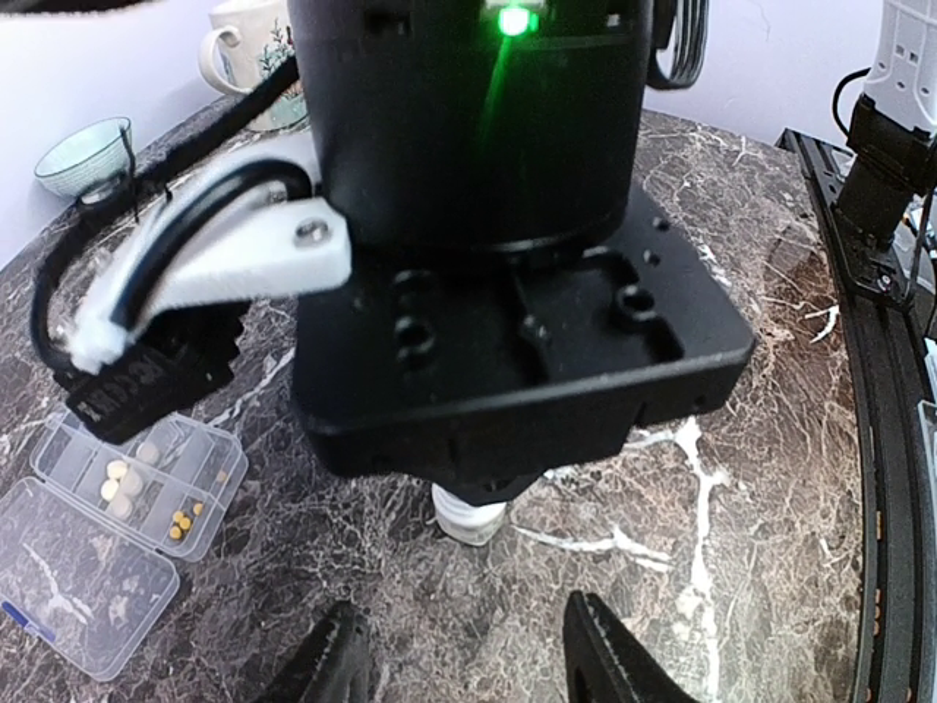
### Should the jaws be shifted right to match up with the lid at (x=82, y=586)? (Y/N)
N

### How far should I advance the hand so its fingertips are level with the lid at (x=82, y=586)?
0.056 m

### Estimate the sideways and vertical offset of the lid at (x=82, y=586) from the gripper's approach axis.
left 0.187 m; down 0.092 m

